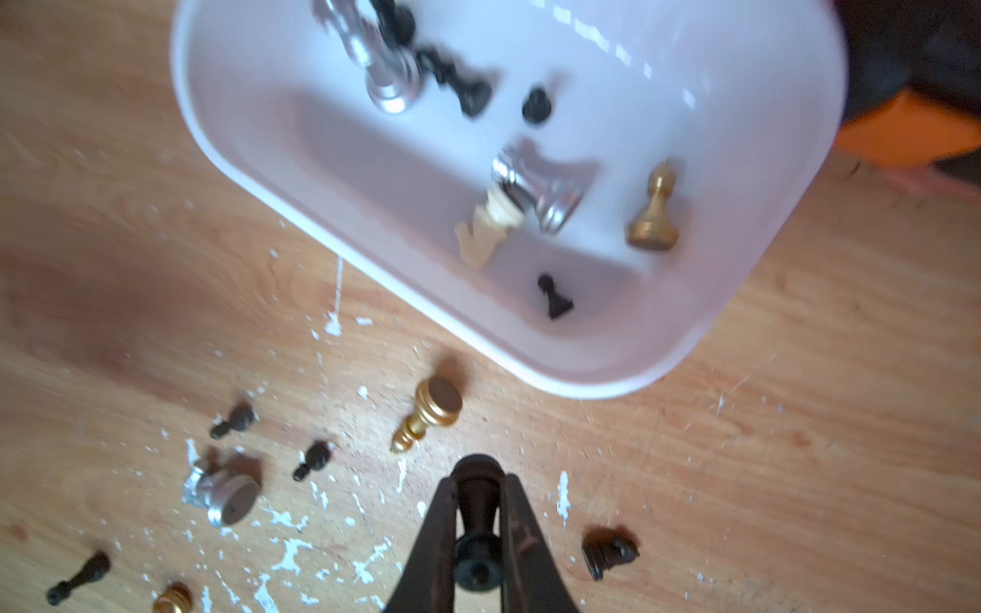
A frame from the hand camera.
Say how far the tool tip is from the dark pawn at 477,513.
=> 0.010 m
